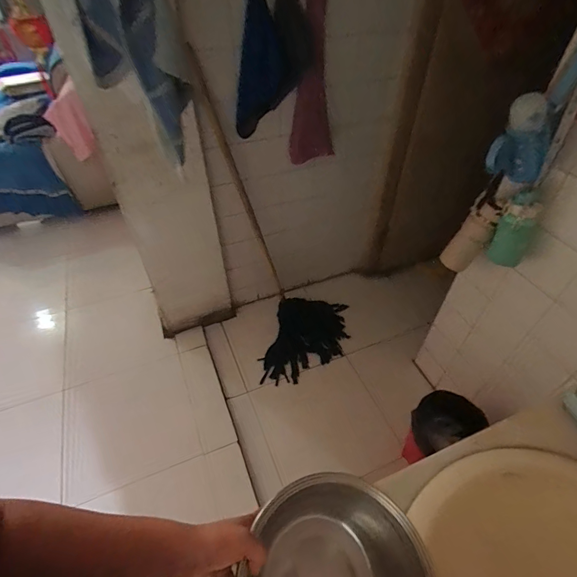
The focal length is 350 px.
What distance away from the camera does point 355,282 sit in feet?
6.300

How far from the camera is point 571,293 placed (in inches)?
34.76

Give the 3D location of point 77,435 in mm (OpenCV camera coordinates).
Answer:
(-853, 594, 1433)

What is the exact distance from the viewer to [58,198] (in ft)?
6.493

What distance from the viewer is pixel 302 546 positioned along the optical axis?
0.507 metres

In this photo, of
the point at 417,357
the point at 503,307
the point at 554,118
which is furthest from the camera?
the point at 417,357

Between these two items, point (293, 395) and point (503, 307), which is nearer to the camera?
point (503, 307)

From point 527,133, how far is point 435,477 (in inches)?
28.51

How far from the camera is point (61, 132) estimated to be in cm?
187.0

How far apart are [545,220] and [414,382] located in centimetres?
84.6

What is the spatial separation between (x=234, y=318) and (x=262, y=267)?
0.960 feet

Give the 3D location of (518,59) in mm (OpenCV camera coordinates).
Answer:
(838, -834, 1289)

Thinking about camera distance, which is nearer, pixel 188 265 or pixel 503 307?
pixel 503 307

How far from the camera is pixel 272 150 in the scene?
130.9cm

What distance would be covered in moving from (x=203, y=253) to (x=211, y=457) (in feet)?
2.781

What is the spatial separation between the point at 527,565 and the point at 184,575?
67.7 cm

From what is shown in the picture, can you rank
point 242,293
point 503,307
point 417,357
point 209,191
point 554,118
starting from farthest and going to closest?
point 242,293 → point 417,357 → point 209,191 → point 503,307 → point 554,118

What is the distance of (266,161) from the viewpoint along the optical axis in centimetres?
134.1

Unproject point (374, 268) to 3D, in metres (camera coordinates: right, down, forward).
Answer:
(0.460, -0.106, 1.889)

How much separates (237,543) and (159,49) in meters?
0.644

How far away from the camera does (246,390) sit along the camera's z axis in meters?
1.515

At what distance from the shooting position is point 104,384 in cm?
155.4

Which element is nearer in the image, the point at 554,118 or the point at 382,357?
the point at 554,118
